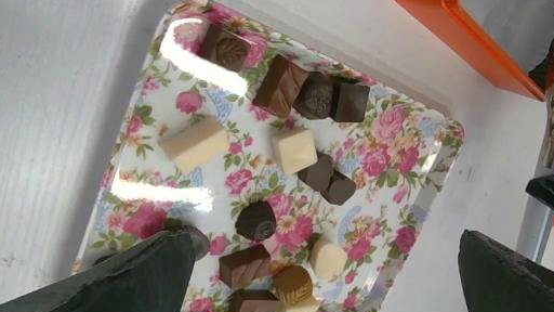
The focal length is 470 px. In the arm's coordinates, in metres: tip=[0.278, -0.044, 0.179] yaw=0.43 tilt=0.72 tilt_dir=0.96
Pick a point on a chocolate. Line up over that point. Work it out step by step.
Chocolate: at (279, 90)
Where the gripper would land: (151, 92)
Offset right in the picture ≈ 0.073 m
Offset up in the picture ≈ -0.011 m
Picture right, in the arm's axes = (cos(yaw), sin(yaw)) = (cos(0.43), sin(0.43)) = (0.909, 0.417)
Picture up, in the arm's axes = (-sin(yaw), cos(yaw)) = (-0.417, 0.909)
Move = offset right * picture right + offset up * picture up = 0.073 * (0.909, 0.417) + (-0.011) * (-0.417, 0.909) = (0.071, 0.020) m
New position = tip + move = (0.278, -0.044) + (0.071, 0.020) = (0.349, -0.024) m
Distance to move = sqrt(0.071^2 + 0.020^2) = 0.074 m
Lined up to begin with (within 0.02 m)? 0.074 >= 0.02, so no
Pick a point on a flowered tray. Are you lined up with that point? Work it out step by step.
Flowered tray: at (394, 151)
Where the gripper would land: (151, 92)
Offset right in the picture ≈ 0.190 m
Offset up in the picture ≈ -0.093 m
Picture right, in the arm's axes = (cos(yaw), sin(yaw)) = (cos(0.43), sin(0.43)) = (0.909, 0.417)
Picture up, in the arm's axes = (-sin(yaw), cos(yaw)) = (-0.417, 0.909)
Move = offset right * picture right + offset up * picture up = 0.190 * (0.909, 0.417) + (-0.093) * (-0.417, 0.909) = (0.211, -0.005) m
New position = tip + move = (0.278, -0.044) + (0.211, -0.005) = (0.489, -0.049) m
Distance to move = sqrt(0.211^2 + (-0.005)^2) = 0.211 m
Lined up (within 0.02 m)? 0.211 >= 0.02, so no
